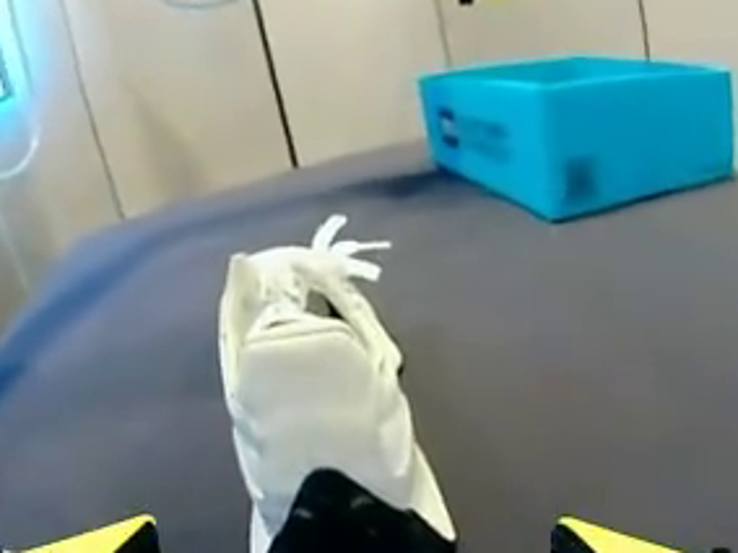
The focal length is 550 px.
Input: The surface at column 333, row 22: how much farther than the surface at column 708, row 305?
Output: 1354 millimeters
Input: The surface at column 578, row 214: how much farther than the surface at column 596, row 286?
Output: 141 millimeters
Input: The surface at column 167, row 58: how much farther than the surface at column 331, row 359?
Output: 1516 millimeters
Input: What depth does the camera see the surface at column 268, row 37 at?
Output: 1629 millimeters
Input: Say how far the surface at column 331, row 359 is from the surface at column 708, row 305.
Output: 320 millimeters
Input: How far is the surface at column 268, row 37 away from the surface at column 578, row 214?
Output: 1398 millimeters
